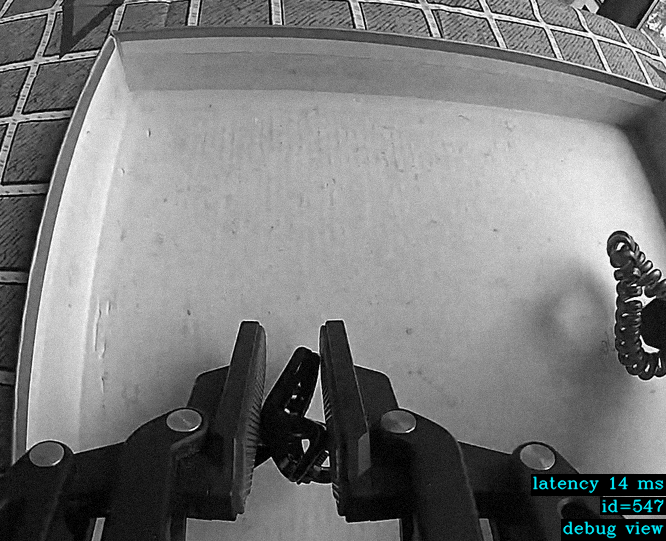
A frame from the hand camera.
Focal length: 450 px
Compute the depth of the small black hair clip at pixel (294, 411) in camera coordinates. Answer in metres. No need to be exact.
0.12
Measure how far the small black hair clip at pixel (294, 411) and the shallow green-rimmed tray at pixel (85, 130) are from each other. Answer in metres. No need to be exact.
0.12
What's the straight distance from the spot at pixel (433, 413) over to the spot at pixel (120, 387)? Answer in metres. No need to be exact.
0.10
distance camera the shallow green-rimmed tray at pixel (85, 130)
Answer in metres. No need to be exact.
0.14
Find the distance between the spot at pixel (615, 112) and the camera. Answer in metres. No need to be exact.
0.20
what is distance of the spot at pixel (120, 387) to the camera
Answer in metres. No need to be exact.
0.13
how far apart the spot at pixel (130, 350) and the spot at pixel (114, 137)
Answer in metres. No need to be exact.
0.09
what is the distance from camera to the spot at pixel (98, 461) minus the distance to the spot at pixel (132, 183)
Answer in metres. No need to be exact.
-0.09
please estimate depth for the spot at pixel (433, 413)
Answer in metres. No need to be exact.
0.15
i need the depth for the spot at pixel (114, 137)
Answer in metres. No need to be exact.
0.16
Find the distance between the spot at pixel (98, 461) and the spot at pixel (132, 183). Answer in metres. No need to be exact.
0.12
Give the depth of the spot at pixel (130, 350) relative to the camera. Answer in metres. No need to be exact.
0.14
